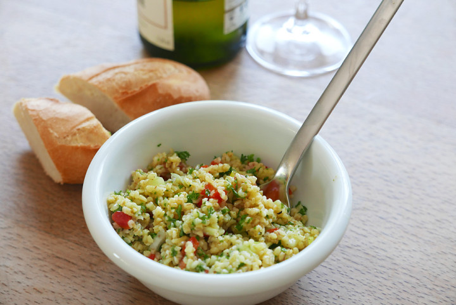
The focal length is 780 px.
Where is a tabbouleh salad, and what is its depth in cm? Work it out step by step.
Position in the image: (208, 215)
Edge pixels: (107, 200), (318, 232)
Size in pixels = sqrt((318 - 107)^2 + (232 - 200)^2) = 213 px
Real size: about 11.2 cm
Depth = focal length * real size / size in pixels = 780 * 11.2 / 213 = 41.0 cm
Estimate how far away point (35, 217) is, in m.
0.47
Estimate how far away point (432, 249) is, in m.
0.46
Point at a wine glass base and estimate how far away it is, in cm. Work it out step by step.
Position in the image: (300, 47)
Edge pixels: (247, 42), (351, 47)
Size in pixels = sqrt((351 - 247)^2 + (47 - 42)^2) = 104 px
Real size: about 8.3 cm
Depth = focal length * real size / size in pixels = 780 * 8.3 / 104 = 62.3 cm
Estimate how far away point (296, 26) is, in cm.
61.9
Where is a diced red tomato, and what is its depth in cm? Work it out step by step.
Position in the image: (211, 195)
Edge pixels: (199, 197), (219, 193)
Size in pixels = sqrt((219 - 199)^2 + (197 - 193)^2) = 20 px
Real size: about 1.1 cm
Depth = focal length * real size / size in pixels = 780 * 1.1 / 20 = 42.9 cm
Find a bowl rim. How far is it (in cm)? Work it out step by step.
Position in the image: (204, 279)
Edge pixels: (84, 216), (344, 231)
Size in pixels = sqrt((344 - 84)^2 + (231 - 216)^2) = 260 px
Real size: about 12.6 cm
Depth = focal length * real size / size in pixels = 780 * 12.6 / 260 = 37.8 cm
